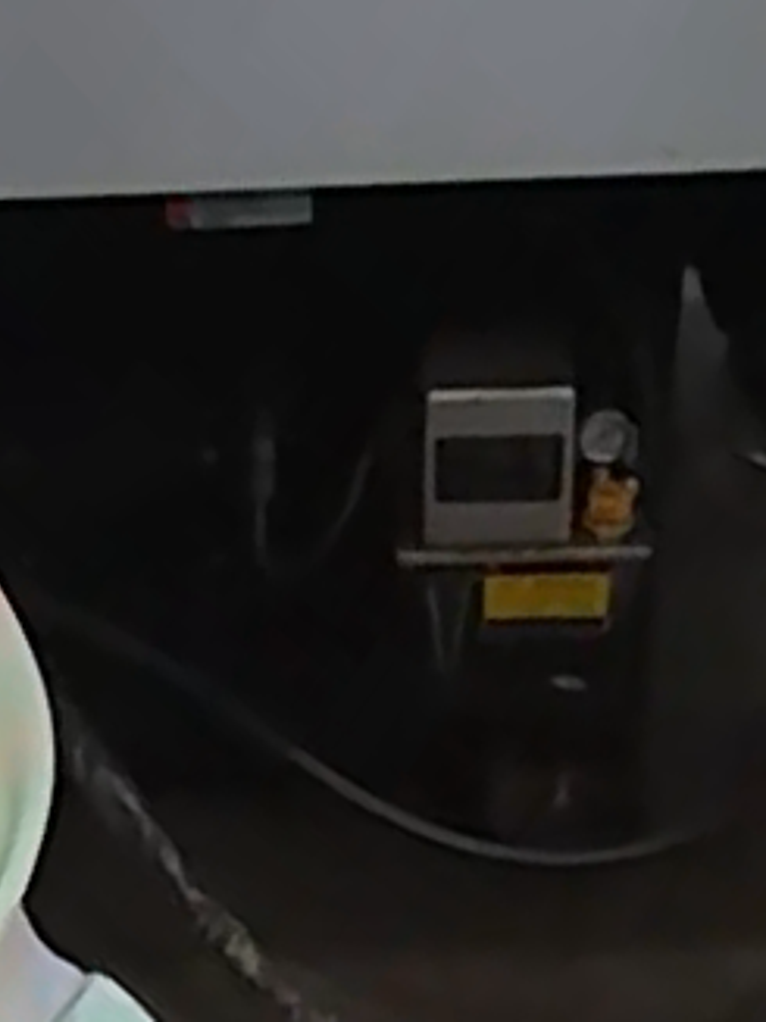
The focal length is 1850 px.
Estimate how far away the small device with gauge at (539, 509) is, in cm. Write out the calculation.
Edge pixels: (397, 550), (651, 550)
Real size: about 20.8 cm
Apparent size = 651 - 397 = 254 px
Depth = focal length * real size / apparent size = 1850 * 20.8 / 254 = 151.5 cm
